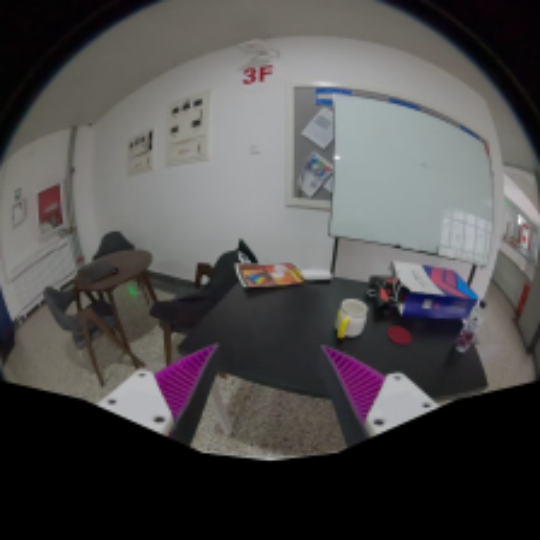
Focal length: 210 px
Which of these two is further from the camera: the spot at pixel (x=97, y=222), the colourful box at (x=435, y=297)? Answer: The spot at pixel (x=97, y=222) is farther.
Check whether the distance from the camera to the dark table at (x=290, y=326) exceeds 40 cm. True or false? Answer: true
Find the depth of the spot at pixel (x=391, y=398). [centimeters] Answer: Depth: 7.4 cm.
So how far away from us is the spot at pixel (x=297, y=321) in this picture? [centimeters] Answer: I'd estimate 64.8 cm.
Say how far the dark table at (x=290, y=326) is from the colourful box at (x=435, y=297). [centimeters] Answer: That's roughly 56.4 cm.
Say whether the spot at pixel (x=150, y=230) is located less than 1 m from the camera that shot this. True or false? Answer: false
